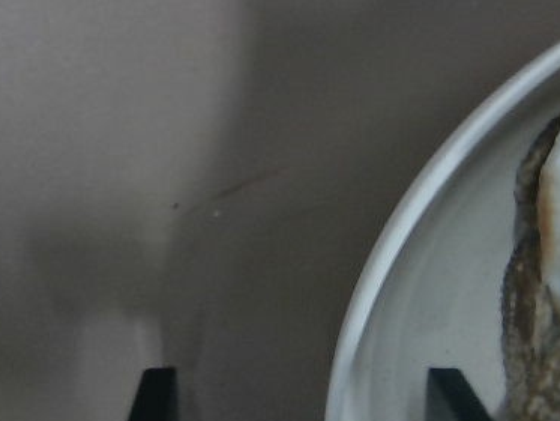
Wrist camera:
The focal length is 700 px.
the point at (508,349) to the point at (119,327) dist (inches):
3.8
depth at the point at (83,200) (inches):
5.8
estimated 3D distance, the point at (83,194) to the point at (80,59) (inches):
1.1
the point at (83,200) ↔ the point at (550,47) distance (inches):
4.5
